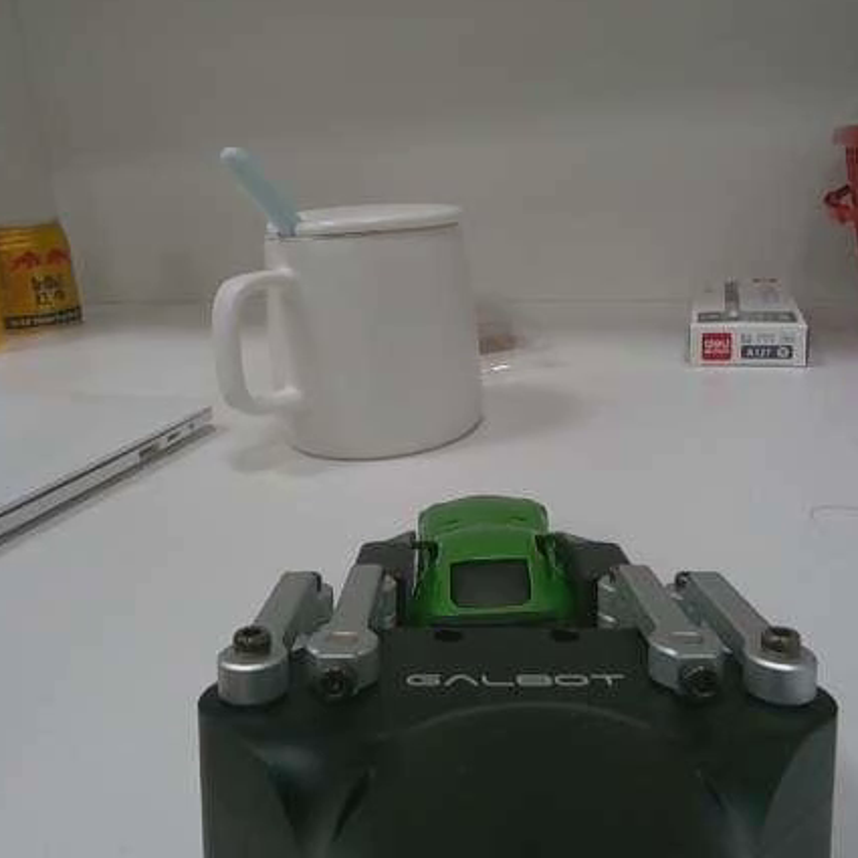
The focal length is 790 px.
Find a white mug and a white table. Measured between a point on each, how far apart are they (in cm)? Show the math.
White mug: at (360, 330), depth ≈ 30.4 cm
White table: at (762, 535), depth ≈ 23.6 cm
Gap in the image plane ≈ 14.4 cm
Depth gap = 30.4 - 23.6 = 6.8 cm
Distance = √(gap in the image plane² + depth gap²) = √(14.4² + 6.8²) = 15.9 cm
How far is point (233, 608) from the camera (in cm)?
21.6
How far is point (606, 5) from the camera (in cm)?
54.9
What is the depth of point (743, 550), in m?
0.229
